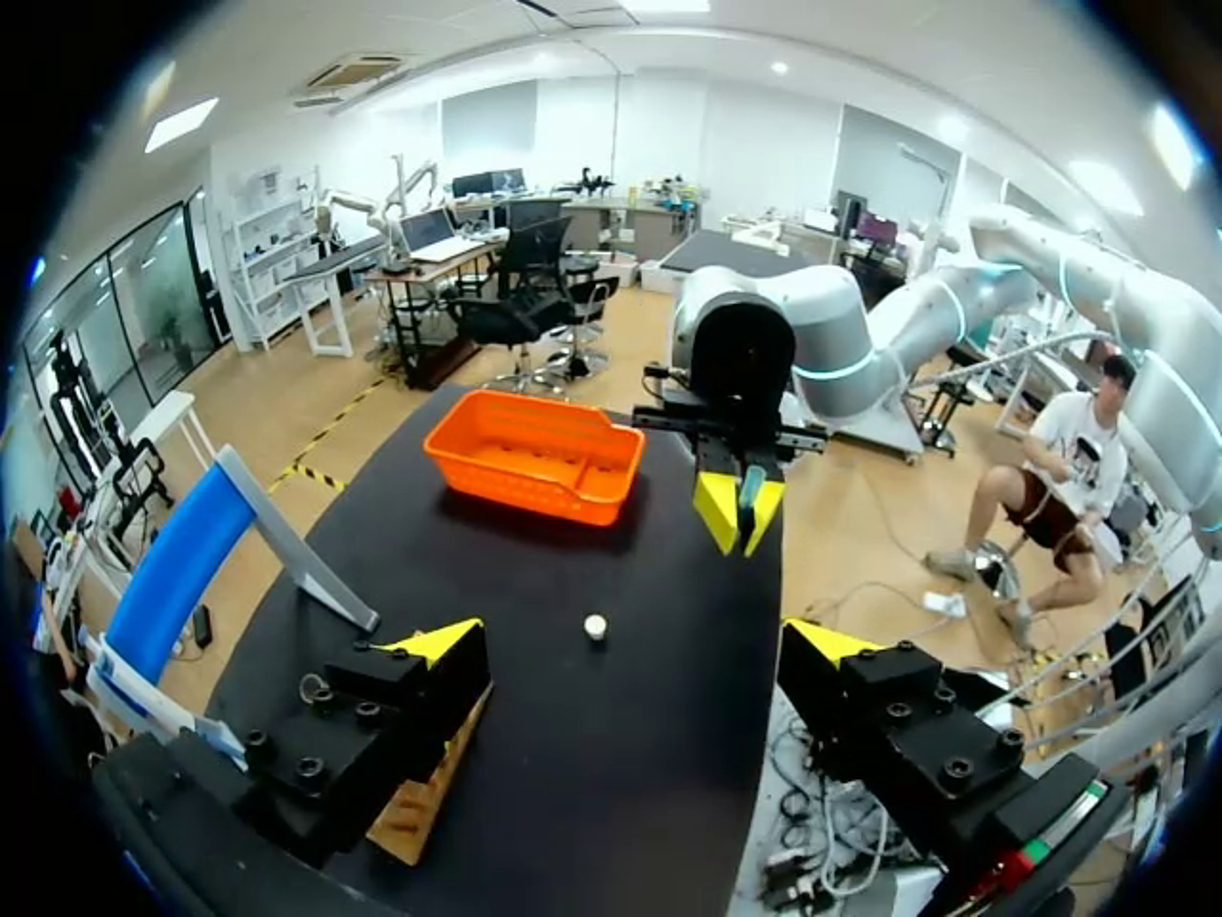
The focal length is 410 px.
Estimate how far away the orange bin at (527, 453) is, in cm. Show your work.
Physical size ≈ 30.8 cm
Opposite edges: (436, 428), (633, 477)
Apparent size = √((633 − 436)² + (477 − 428)²) = 203 px
Depth = focal length × physical size ÷ apparent size = 410 × 30.8 ÷ 203 = 62.2 cm
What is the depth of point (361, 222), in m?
3.38
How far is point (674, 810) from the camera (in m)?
0.30
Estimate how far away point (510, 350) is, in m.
2.37
